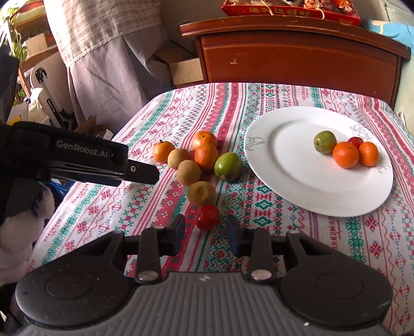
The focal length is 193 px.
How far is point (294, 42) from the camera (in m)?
0.27
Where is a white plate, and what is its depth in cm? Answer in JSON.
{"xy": [285, 165], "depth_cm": 20.6}
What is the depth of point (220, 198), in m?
0.20
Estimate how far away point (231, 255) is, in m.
0.15
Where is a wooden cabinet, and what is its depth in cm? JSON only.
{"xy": [298, 60], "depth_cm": 29.1}
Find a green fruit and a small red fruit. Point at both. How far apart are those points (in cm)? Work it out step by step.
Green fruit: pixel (324, 142), depth: about 19.4 cm
Small red fruit: pixel (208, 217), depth: about 16.8 cm
Gap across the image: about 15.9 cm
Depth gap = 19.4 - 16.8 = 2.6 cm
Total distance = sqrt(gap across the image^2 + depth gap^2) = sqrt(15.9^2 + 2.6^2) = 16.1 cm
